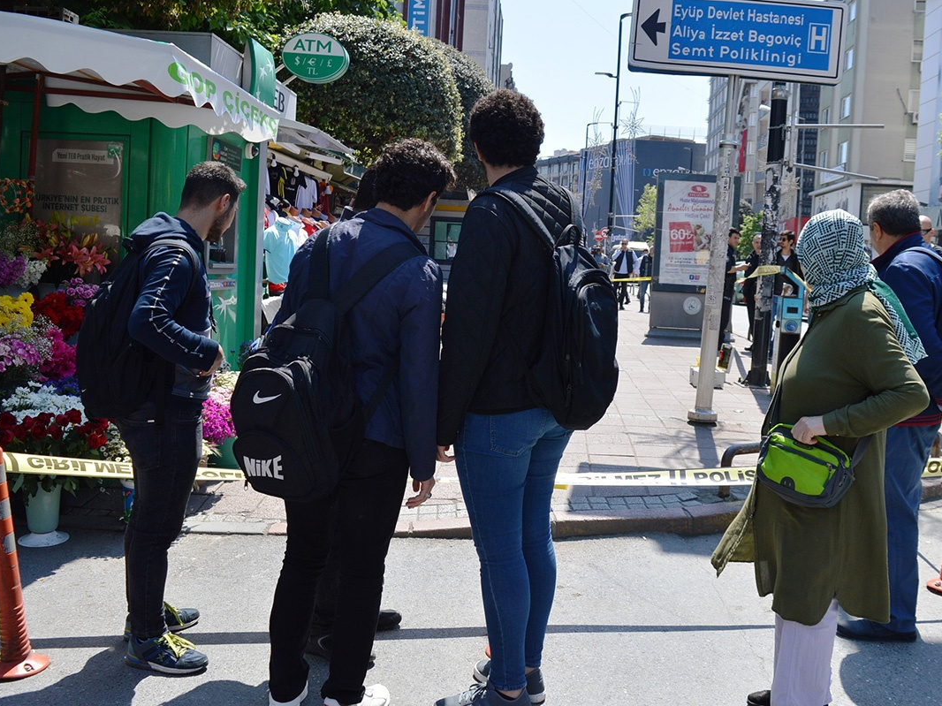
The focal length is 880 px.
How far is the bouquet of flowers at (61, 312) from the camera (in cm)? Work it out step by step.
Endpoints: (36, 300), (77, 332)
Actual span ~ 32.2 cm
Apparent span = sqrt((77 - 36)**2 + (332 - 300)**2) = 52 px
Distance from the camera = focal length * actual span / apparent span = 880 * 32.2 / 52 = 544.9 cm
